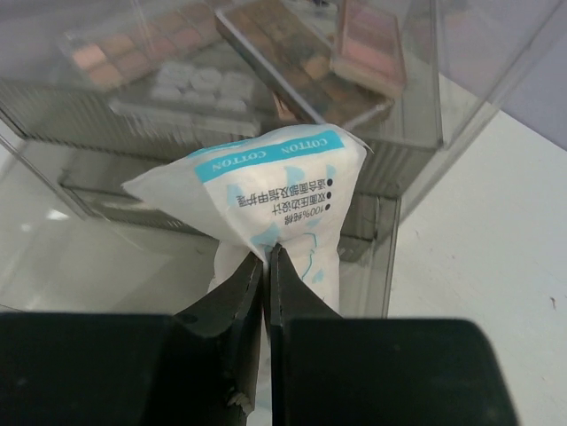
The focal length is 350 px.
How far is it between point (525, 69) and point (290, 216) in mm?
360

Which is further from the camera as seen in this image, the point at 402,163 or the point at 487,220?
the point at 487,220

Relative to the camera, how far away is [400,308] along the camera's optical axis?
0.284 metres

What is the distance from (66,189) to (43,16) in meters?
0.120

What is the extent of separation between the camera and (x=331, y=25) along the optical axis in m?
0.228

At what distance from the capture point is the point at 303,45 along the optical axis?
222 millimetres

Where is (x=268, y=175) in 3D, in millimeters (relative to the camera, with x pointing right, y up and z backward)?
(-5, 15, -123)

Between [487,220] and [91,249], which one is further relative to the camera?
[487,220]

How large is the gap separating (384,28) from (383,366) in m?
0.256

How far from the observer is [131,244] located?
295 millimetres

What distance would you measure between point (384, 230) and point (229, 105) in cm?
12.6

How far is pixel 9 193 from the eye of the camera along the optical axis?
30.9 cm

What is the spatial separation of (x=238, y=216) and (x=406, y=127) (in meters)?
0.112

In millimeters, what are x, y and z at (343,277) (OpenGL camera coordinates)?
(50, -50, -293)

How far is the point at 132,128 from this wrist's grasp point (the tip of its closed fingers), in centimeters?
10.3

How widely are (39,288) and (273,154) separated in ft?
0.832

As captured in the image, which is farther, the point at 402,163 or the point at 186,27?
the point at 186,27

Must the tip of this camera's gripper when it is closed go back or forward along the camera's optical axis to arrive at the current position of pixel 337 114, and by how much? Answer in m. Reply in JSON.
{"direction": "forward", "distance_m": 0.049}

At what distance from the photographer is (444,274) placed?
29.9cm

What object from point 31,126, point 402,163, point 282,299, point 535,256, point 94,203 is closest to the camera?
point 282,299

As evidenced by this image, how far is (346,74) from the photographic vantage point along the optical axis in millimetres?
197

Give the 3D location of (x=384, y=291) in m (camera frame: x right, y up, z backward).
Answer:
(0.057, -0.041, -0.196)

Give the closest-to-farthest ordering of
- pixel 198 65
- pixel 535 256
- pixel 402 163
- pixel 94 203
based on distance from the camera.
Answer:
pixel 402 163 < pixel 198 65 < pixel 94 203 < pixel 535 256

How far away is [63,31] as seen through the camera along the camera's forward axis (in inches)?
9.25

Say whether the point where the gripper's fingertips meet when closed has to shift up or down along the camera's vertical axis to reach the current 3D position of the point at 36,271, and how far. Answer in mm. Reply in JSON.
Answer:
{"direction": "down", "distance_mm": 26}

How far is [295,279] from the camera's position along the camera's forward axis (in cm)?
10.7

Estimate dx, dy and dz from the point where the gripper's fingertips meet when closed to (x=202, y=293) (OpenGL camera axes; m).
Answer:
(-0.059, -0.044, -0.131)
